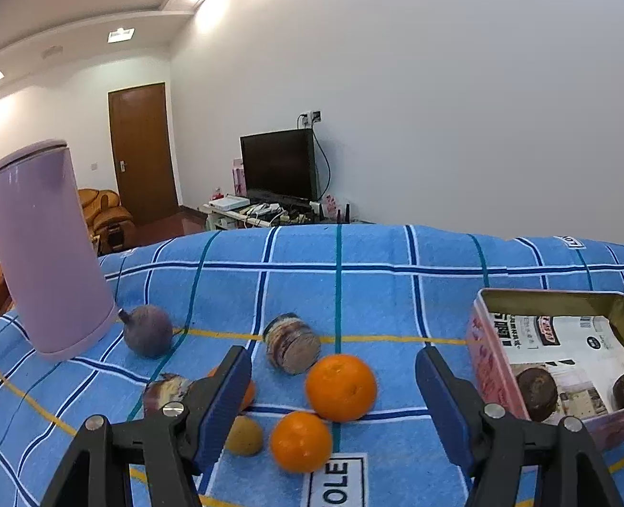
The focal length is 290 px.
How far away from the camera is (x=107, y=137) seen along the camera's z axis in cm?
316.5

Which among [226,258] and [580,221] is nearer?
[226,258]

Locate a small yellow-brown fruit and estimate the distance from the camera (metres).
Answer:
[243,434], 0.146 metres

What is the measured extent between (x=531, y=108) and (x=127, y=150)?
4486 millimetres

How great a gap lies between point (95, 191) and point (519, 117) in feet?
13.807

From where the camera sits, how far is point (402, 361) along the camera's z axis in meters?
0.215

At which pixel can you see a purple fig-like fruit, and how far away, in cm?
(147, 330), 22.4 cm

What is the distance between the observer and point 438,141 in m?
1.194

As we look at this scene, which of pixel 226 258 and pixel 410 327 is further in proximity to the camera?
pixel 226 258

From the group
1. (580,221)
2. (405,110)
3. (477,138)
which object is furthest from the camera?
(405,110)

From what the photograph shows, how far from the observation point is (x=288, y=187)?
73.75 inches

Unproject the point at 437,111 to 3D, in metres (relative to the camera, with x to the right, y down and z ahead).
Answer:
(0.558, -0.662, 1.150)

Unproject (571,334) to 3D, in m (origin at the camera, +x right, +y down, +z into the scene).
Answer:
(0.257, 0.076, 0.199)

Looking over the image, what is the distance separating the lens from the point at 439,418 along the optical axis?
7.8 cm

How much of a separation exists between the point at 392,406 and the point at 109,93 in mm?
4710

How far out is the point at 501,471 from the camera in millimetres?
42

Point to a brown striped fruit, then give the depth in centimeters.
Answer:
(290,343), 20.4 centimeters

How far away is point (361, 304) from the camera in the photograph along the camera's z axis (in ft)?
0.897

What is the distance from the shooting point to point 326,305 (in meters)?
0.276

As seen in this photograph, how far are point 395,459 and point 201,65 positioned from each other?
11.911 ft

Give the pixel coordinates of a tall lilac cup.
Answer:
(45, 255)
